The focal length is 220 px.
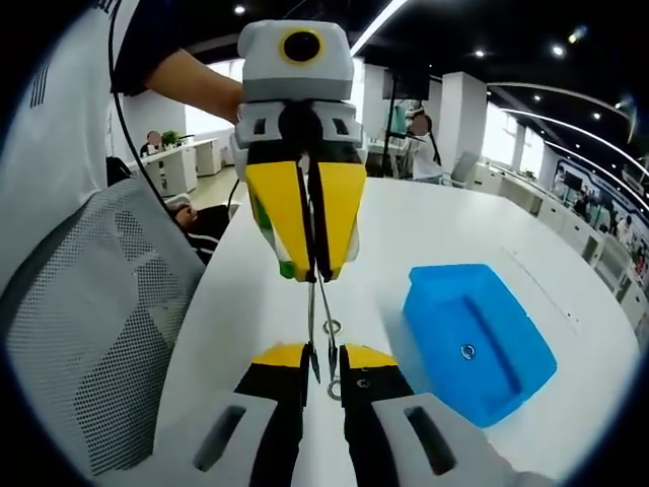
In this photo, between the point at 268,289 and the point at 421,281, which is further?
the point at 268,289

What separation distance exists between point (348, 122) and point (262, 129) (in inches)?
2.05

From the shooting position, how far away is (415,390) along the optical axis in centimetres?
14.3

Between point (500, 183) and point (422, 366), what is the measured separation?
3.130 meters

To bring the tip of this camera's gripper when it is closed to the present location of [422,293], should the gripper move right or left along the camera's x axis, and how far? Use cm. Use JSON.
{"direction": "right", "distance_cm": 8.4}

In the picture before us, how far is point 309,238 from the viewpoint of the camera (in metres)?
0.083

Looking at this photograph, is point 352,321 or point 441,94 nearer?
point 352,321

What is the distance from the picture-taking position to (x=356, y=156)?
100mm

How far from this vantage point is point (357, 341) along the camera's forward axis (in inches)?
7.46

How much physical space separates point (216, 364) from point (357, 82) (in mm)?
4601

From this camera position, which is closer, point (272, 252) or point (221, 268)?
point (221, 268)

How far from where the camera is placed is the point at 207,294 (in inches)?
8.79

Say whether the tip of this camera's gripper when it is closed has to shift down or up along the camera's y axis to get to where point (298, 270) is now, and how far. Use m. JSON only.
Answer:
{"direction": "up", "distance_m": 0.054}

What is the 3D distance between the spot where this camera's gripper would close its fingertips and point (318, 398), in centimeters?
6.0

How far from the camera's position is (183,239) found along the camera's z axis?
241 millimetres

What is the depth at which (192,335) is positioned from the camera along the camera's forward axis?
0.173 meters

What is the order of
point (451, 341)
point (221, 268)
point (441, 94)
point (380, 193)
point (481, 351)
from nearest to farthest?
point (451, 341)
point (481, 351)
point (221, 268)
point (380, 193)
point (441, 94)

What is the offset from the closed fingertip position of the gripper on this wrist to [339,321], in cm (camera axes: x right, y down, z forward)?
(0.9, 1.3, 8.5)

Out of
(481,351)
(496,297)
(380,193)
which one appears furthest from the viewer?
(380,193)

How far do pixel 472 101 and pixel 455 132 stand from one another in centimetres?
80.2

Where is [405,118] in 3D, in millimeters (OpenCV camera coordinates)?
(684, -1130, 1528)

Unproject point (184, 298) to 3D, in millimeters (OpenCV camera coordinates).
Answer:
(-185, 66, 229)

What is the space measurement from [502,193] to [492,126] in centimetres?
261.4

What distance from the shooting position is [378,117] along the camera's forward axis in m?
3.554

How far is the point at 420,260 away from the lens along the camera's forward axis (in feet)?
1.013

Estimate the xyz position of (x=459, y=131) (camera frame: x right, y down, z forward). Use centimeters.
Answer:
(245.3, -214.6, 295.0)

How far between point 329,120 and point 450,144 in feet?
14.164
